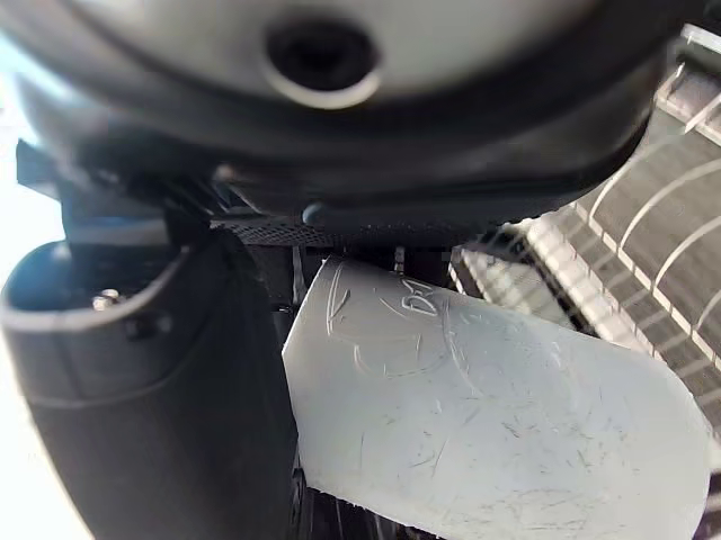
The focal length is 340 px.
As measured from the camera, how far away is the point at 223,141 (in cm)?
4.7

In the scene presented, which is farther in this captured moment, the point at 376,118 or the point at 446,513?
the point at 446,513

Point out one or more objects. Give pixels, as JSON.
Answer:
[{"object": "clear cup", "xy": [496, 421]}]

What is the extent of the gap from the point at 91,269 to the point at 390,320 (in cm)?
6.1

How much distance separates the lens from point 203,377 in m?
0.051

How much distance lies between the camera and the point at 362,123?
0.159 ft

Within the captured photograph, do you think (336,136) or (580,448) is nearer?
(336,136)

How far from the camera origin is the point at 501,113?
0.049 metres

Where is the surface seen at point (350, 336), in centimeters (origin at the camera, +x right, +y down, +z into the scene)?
(-0.2, 1.3, 8.2)

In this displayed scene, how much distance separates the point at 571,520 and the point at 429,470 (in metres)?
0.032

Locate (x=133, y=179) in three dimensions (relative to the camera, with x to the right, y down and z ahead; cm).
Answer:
(-3.3, -1.5, 5.0)

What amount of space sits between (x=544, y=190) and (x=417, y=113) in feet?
0.106

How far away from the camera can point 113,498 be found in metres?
0.049

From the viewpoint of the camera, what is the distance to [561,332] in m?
0.092

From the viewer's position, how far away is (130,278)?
0.150 ft

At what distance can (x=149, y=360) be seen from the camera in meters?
0.045

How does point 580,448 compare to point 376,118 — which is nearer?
point 376,118

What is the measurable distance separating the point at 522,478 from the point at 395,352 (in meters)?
0.038
